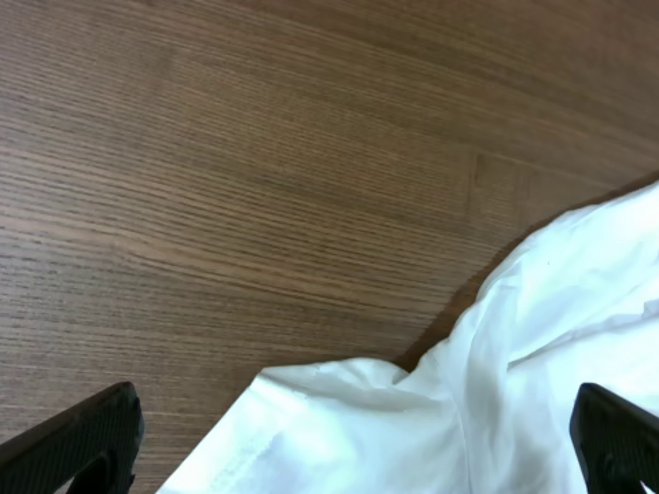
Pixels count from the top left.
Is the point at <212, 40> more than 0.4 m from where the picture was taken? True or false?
False
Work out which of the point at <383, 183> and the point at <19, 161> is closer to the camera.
The point at <19, 161>
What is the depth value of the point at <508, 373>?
0.218 m
